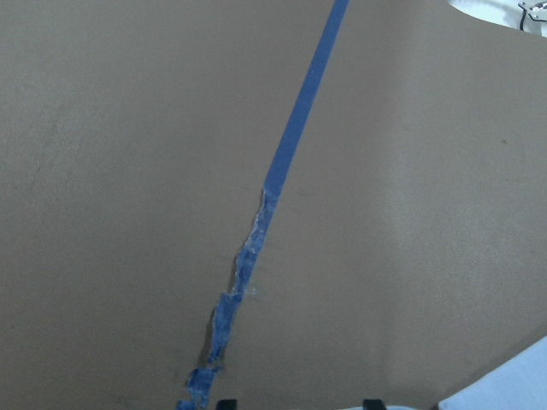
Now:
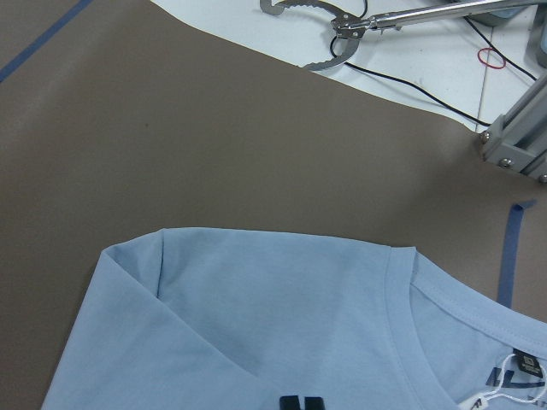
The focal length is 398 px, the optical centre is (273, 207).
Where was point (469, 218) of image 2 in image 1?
out of view
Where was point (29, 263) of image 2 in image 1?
[487, 341]
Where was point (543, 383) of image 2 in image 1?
out of view
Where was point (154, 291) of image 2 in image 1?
out of view
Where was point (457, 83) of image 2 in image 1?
out of view
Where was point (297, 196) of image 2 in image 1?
out of view
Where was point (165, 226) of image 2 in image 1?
out of view
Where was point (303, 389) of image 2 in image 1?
out of view
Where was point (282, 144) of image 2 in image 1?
out of view
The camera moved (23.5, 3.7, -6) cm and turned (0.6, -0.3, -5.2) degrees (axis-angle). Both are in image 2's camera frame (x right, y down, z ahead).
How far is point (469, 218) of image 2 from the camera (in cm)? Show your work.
In image 1: out of view, so can't triangulate
Depth ≈ 29.0 cm
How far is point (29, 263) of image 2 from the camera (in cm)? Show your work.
In image 1: (487, 341)
Lens distortion: small
Without the rotation = (487, 341) rotated by (-0.6, 0.3, 5.2) degrees = (477, 365)
Parallax in x = 477 - 29 = 448 px
Pixels from centre = 477 - 273 = 204 px
Depth = (focal length * move right - pixels from centre * move ahead) / parallax = (398 * 23.5 - 204 * (-6)) / 448 = (9353 - (-1224)) / 448 = 10577 / 448 = 23.6 cm
